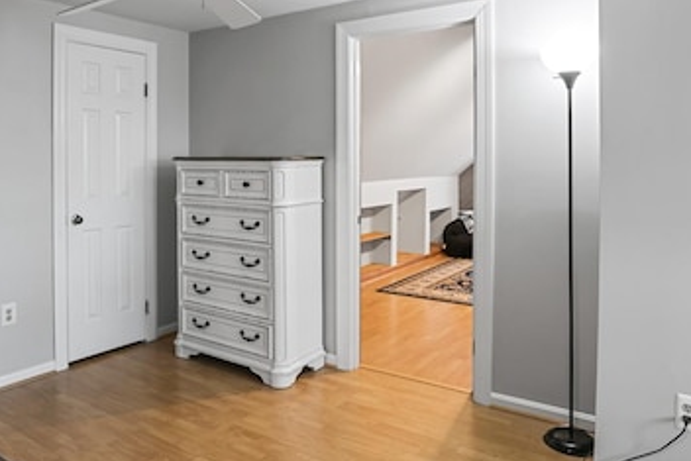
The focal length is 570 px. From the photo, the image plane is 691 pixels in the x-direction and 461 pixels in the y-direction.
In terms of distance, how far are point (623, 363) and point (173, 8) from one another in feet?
10.0

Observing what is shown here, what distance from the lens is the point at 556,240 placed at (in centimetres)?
301

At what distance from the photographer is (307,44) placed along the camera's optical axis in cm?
360

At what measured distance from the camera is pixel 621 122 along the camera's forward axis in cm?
221

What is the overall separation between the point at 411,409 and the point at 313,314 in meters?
0.81

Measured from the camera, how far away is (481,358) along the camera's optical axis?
10.7ft

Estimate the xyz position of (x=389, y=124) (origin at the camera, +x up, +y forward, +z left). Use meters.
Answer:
(1.14, 6.04, -0.44)

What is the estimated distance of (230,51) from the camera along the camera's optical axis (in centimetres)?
393

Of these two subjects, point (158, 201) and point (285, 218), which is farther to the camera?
point (158, 201)

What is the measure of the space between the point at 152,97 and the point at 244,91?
67 cm

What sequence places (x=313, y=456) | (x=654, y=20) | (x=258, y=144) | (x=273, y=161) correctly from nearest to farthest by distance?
(x=654, y=20)
(x=313, y=456)
(x=273, y=161)
(x=258, y=144)

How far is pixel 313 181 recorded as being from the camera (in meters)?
3.55

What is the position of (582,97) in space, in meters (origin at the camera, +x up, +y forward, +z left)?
(0.65, 2.83, -1.11)

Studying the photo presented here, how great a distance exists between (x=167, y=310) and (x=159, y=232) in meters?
0.60

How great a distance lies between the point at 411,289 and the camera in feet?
19.0

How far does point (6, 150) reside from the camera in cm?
305

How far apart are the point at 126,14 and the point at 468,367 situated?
3.16 m

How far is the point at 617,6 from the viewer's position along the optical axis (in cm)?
217

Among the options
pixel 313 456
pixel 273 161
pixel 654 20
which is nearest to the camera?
pixel 654 20

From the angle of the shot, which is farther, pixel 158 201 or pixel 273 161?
pixel 158 201

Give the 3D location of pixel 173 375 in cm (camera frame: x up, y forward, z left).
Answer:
(-87, 349, 106)

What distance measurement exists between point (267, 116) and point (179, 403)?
74.2 inches

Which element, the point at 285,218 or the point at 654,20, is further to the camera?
the point at 285,218
